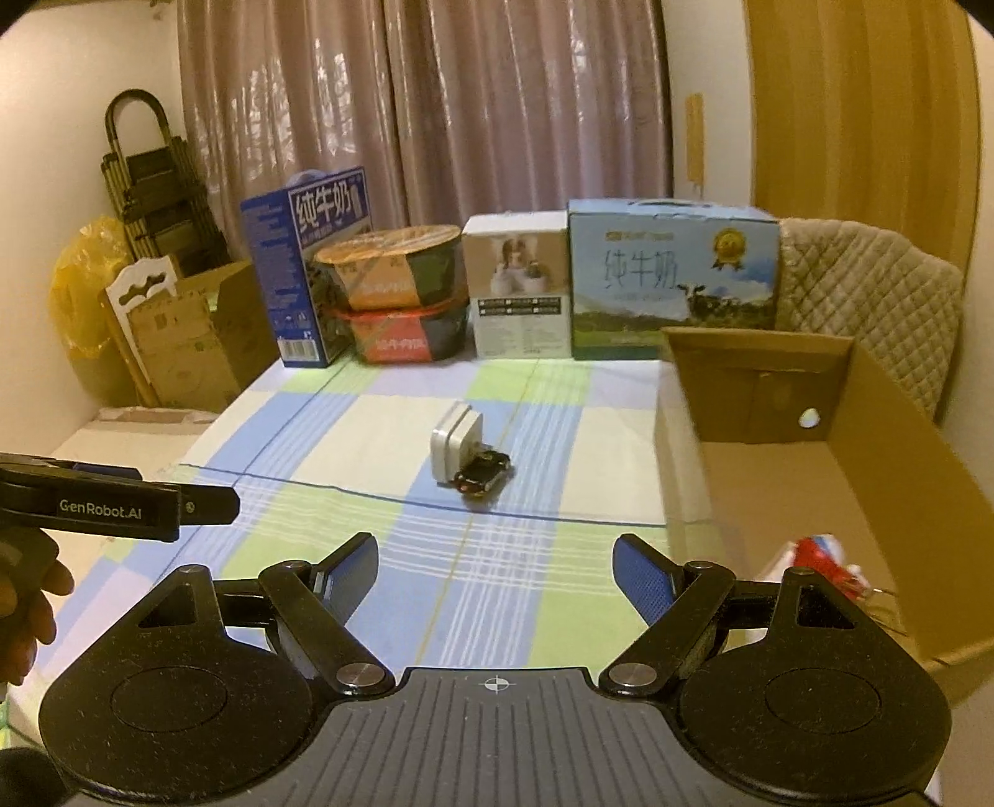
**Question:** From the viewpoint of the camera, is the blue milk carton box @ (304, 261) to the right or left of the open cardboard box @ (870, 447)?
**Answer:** left

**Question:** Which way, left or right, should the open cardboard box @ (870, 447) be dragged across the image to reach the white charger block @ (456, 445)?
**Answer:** left

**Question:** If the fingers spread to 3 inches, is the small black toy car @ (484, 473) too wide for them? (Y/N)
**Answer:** N

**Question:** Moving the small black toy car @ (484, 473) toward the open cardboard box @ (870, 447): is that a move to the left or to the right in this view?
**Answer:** right

